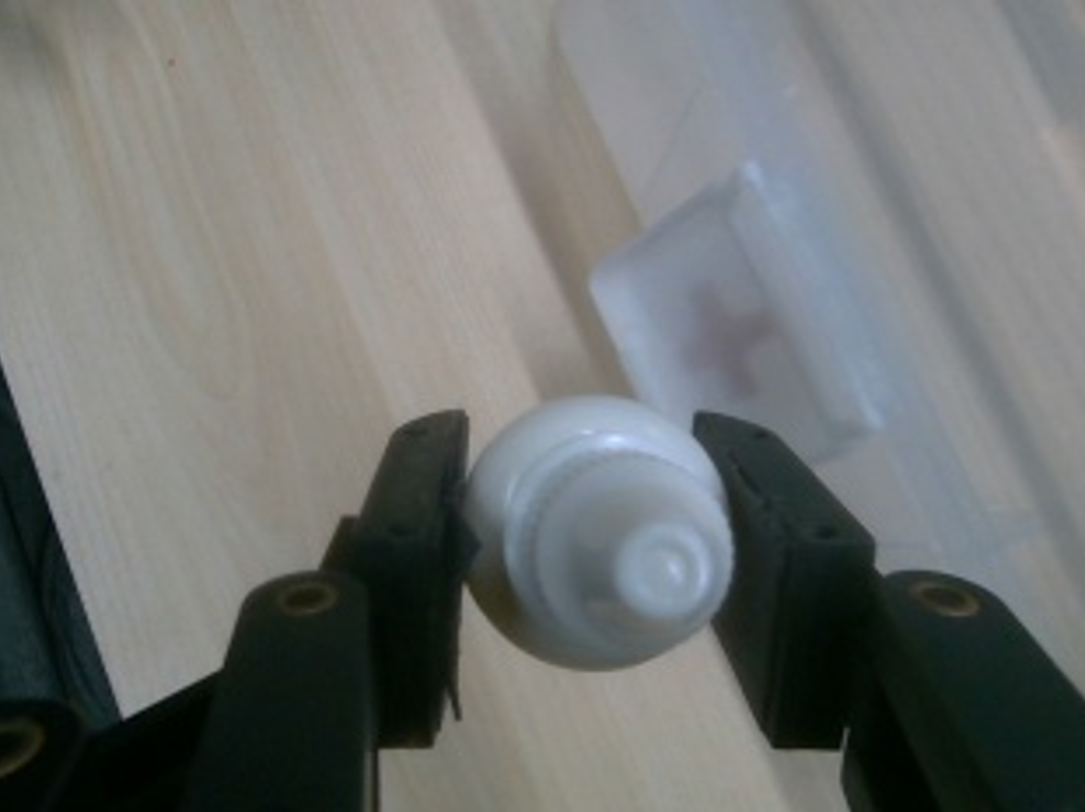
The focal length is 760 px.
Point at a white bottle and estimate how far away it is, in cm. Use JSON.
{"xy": [600, 533], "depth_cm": 7.6}
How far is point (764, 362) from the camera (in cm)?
17.8
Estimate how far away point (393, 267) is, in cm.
25.4
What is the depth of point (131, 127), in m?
0.256
